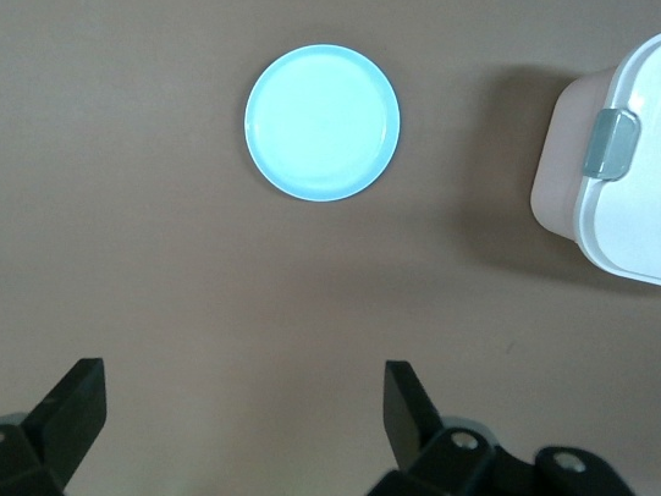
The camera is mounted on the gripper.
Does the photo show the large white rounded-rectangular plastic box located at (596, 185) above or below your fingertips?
Above
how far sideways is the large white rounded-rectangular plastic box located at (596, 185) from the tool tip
Right 32 centimetres
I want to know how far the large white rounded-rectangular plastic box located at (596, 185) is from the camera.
~45 centimetres
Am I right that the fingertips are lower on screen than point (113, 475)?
No
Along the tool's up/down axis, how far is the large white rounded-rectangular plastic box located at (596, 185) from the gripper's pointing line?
Up 6 centimetres
